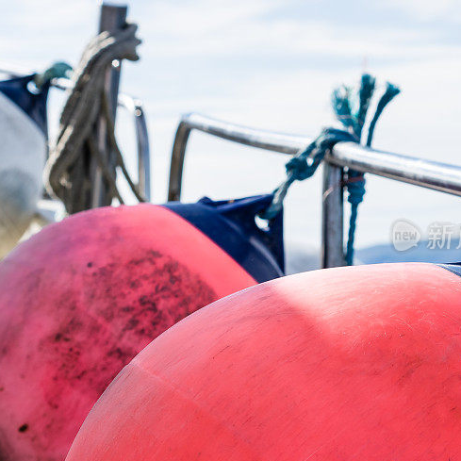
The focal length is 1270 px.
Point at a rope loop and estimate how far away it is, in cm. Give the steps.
Position in the image: (305, 166)
Opposite edges: (259, 216), (338, 129)
Apparent span = √((338 - 259)² + (216 - 129)²) = 118 px
Real span ≈ 16.1 cm
Distance from the camera = focal length · real span / apparent span = 1270 · 16.1 / 118 = 173.3 cm
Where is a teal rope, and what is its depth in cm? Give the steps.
Position in the image: (330, 138)
Opposite edges: (271, 219), (371, 75)
Apparent span = √((371 - 271)² + (219 - 75)²) = 175 px
Real span ≈ 24.0 cm
Distance from the camera = focal length · real span / apparent span = 1270 · 24.0 / 175 = 174.2 cm
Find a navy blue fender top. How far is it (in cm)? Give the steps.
Position in the image: (239, 232)
Opposite edges: (167, 203), (284, 261)
Apparent span = √((284 - 167)² + (261 - 203)²) = 131 px
Real span ≈ 17.5 cm
Distance from the camera = focal length · real span / apparent span = 1270 · 17.5 / 131 = 169.7 cm
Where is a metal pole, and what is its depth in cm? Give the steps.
Position in the image: (111, 90)
Opposite edges: (100, 205), (113, 4)
Apparent span = √((113 - 100)² + (205 - 4)²) = 201 px
Real span ≈ 37.2 cm
Distance from the camera = focal length · real span / apparent span = 1270 · 37.2 / 201 = 235.0 cm
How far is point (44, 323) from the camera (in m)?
1.59
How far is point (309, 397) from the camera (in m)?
1.21
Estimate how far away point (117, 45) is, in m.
2.26
